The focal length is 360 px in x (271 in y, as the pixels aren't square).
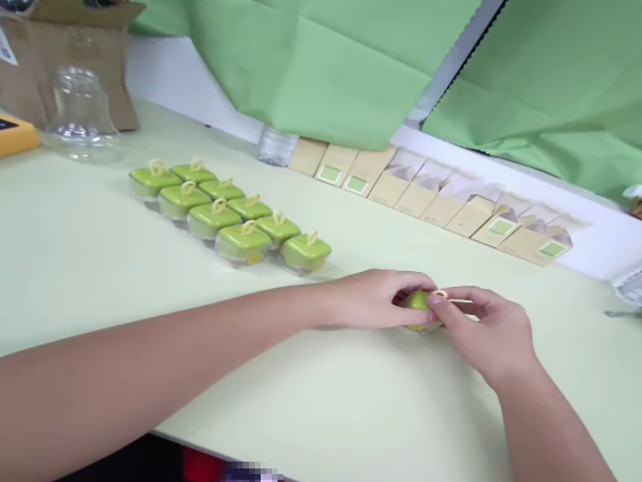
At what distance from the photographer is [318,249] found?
383 millimetres

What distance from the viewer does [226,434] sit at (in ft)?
0.724

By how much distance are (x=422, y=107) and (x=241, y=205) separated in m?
0.427

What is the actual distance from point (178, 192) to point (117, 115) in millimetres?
248

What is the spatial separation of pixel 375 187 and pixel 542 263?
357mm

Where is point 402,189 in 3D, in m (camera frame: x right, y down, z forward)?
(0.141, -0.113, 0.629)

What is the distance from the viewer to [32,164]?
0.435m

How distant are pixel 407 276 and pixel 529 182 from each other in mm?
438

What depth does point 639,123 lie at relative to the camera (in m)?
0.612

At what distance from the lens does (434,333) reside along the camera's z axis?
36.5 cm

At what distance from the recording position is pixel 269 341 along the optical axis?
0.797ft

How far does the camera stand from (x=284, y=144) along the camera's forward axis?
2.056ft

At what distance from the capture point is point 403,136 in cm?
61.6

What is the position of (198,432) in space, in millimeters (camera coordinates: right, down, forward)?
(-82, 168, 216)

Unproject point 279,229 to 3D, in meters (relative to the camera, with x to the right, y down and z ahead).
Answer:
(-0.045, -0.015, 0.399)

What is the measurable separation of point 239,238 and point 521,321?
28.1 centimetres

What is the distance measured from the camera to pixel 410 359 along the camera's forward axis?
327 millimetres
